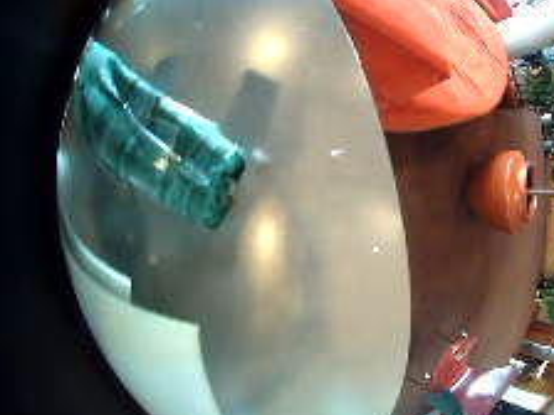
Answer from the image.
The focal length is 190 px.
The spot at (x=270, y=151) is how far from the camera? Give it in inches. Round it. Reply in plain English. The depth is 4 inches.
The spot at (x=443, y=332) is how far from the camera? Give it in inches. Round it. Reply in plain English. The depth is 41 inches.
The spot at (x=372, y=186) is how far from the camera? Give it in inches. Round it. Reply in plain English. The depth is 4 inches.
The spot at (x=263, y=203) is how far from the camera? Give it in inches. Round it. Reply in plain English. The depth is 4 inches.
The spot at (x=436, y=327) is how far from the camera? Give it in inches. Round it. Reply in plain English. The depth is 40 inches.
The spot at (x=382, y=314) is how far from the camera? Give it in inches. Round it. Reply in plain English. The depth is 4 inches.
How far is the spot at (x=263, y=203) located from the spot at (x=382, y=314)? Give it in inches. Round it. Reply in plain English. I get 4 inches.
